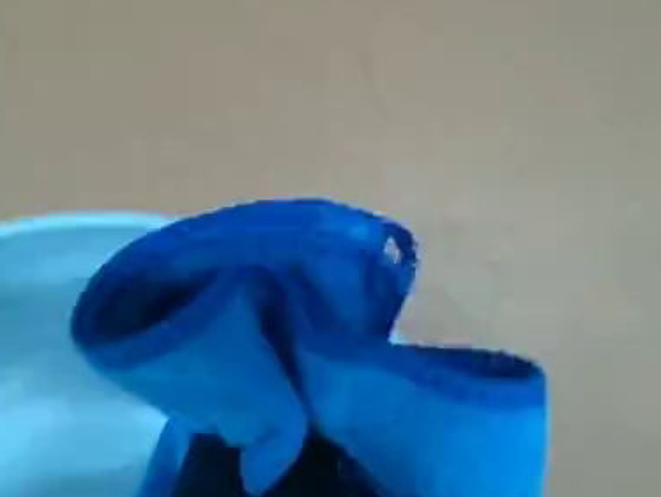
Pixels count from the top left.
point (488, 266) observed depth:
19 centimetres
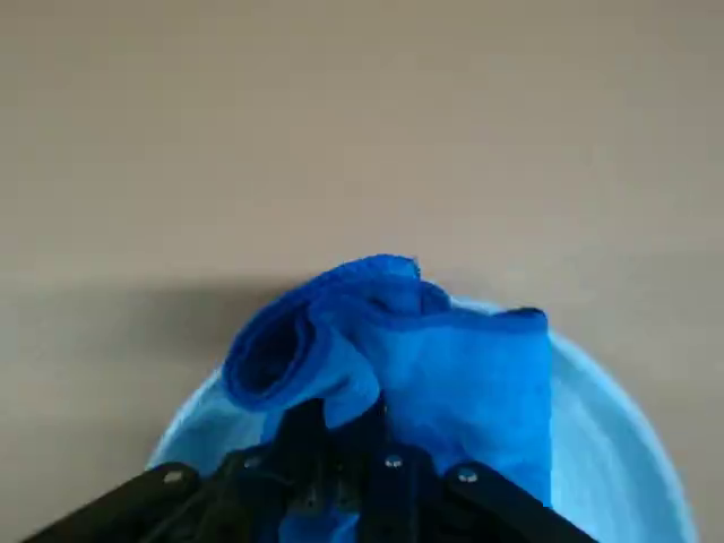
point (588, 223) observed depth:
19 centimetres
